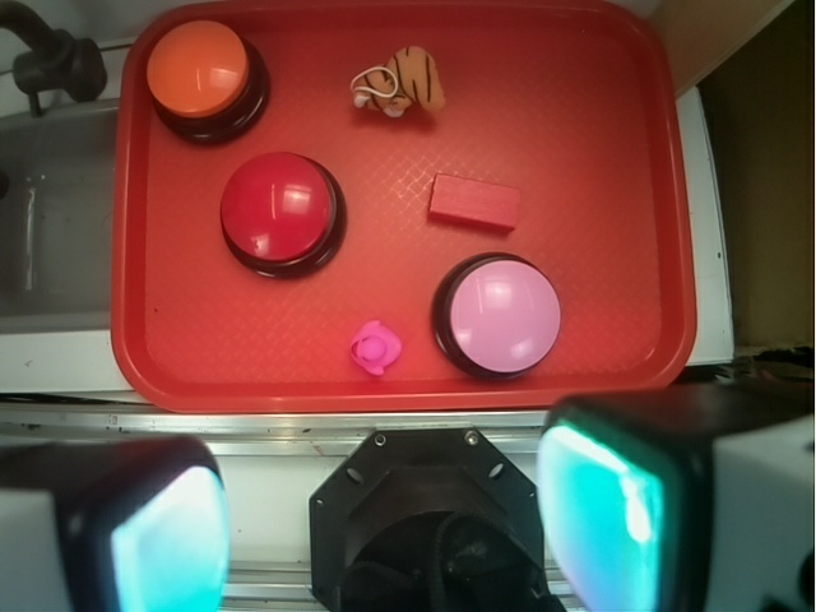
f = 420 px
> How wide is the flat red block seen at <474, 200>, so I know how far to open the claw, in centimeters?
3.1 cm.
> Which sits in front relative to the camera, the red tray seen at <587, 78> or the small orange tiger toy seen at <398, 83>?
The small orange tiger toy.
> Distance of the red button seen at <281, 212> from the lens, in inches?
10.3 in.
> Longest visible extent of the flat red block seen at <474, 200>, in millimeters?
60 mm.
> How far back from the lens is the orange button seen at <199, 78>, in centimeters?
26.5 cm.
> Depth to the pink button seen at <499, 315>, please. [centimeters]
26.0 cm.
